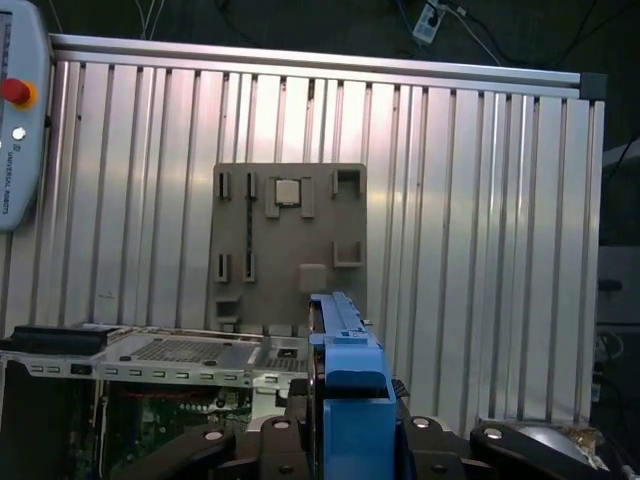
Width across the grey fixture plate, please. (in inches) 8.2 inches
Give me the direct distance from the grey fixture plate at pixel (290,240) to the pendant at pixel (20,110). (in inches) 15.0 inches
